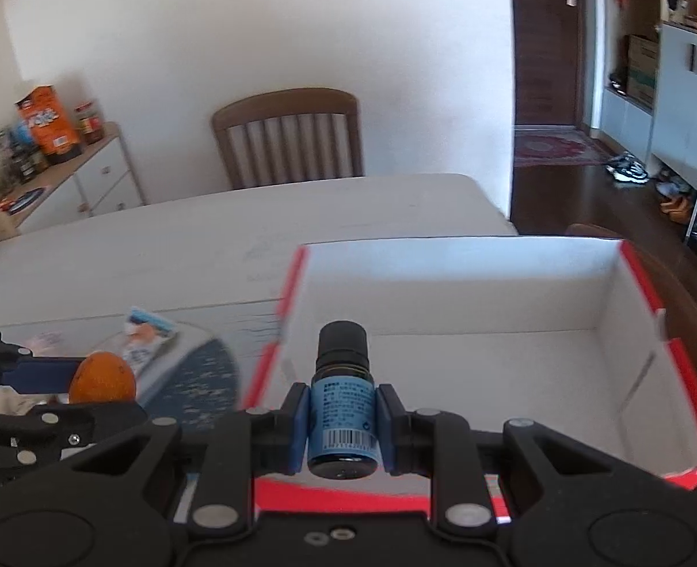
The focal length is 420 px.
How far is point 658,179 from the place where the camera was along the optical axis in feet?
6.822

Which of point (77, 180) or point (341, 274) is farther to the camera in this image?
point (77, 180)

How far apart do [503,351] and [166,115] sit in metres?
1.304

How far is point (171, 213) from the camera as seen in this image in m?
0.708

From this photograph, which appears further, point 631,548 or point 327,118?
point 327,118

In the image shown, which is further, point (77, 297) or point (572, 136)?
point (572, 136)

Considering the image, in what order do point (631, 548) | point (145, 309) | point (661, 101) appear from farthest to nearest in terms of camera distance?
point (661, 101) → point (145, 309) → point (631, 548)

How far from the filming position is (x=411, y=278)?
37.2 cm

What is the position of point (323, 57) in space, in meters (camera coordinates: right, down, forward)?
(-0.072, -0.674, 1.158)

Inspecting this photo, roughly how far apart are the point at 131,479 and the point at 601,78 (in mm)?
3262

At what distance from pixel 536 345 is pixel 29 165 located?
143.9 centimetres

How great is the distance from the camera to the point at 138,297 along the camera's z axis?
530mm

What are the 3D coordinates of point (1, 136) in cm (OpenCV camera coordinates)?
(-113.4, -49.1, 100.7)

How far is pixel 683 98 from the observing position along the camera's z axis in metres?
1.583

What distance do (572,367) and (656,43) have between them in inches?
97.97

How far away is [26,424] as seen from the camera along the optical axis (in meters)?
0.113

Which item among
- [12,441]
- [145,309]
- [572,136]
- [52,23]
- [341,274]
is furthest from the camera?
[572,136]

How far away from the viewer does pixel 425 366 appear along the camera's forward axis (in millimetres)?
383

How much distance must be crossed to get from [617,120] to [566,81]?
1.629ft

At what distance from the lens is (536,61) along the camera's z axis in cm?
250.6

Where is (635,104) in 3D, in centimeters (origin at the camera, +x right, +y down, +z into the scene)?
(177.1, -111.8, 205.8)

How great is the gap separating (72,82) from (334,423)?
1578mm

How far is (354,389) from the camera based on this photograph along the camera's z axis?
0.422 ft
